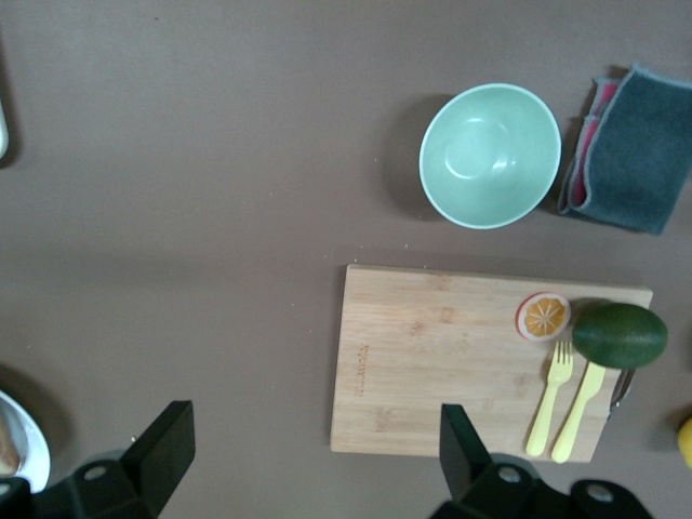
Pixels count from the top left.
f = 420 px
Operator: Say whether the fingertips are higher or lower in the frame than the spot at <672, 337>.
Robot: lower
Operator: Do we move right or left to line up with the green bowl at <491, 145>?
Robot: right
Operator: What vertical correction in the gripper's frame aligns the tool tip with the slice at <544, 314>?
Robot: 1.1 inches down
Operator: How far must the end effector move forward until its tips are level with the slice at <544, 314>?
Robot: 10.8 inches
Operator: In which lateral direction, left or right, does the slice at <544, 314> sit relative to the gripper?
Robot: right
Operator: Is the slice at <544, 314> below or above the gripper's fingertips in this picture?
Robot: above
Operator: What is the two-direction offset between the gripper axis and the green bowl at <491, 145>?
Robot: 5.7 inches to the right, 5.5 inches up
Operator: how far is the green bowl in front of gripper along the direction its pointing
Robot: 9.3 inches
